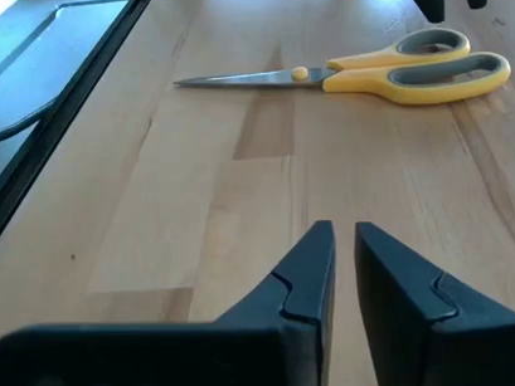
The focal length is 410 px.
Operator: Is the yellow-handled scissors located on the left relative to the gripper in this image?
Robot: No
Operator: How much farther forward along the approach axis is the yellow-handled scissors than the fingertips? A rough figure will do. Reply in plain English.
Robot: About 14 cm.
